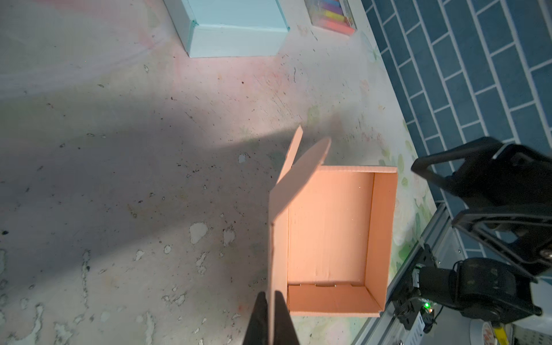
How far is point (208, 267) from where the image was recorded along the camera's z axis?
0.211 m

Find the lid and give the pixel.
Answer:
(294, 182)

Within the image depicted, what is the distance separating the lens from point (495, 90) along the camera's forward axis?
0.461 metres

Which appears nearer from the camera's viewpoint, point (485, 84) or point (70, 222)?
point (70, 222)

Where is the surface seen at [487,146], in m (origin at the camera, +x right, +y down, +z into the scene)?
(0.225, -0.041, 0.198)

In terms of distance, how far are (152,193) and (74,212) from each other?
0.190ft

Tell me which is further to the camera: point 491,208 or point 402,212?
point 402,212

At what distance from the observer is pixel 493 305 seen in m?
0.303

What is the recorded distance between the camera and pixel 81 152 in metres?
0.172

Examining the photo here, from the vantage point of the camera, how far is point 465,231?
0.165m

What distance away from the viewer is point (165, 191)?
0.202 m

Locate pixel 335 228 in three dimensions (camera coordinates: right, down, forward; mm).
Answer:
(83, 46, 240)

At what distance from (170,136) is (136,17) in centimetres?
13.1

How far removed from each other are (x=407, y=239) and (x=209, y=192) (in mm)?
463

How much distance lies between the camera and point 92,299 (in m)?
0.160

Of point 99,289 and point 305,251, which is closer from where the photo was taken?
point 99,289

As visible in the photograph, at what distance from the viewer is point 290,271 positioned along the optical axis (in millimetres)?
248

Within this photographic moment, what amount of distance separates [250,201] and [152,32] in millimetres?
216
